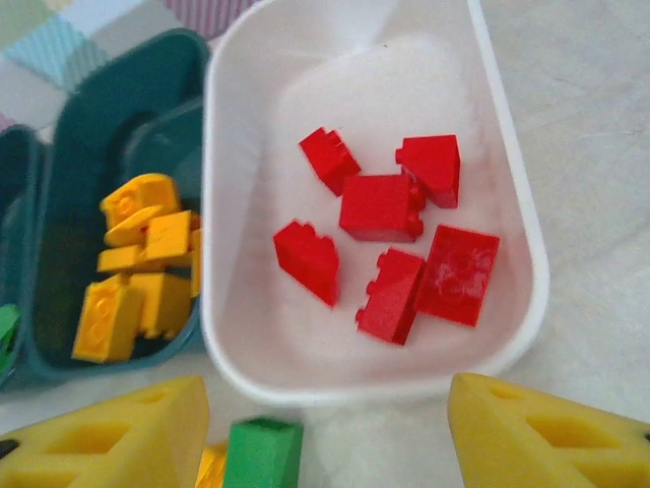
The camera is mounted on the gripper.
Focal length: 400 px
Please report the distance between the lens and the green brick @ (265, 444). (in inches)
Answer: 8.5 inches
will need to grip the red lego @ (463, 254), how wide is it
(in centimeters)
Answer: 3.0 centimeters
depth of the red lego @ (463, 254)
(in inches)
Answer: 8.0 inches
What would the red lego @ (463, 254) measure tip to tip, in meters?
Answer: 0.046 meters
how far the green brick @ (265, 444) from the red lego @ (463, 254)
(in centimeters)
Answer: 14.7 centimeters
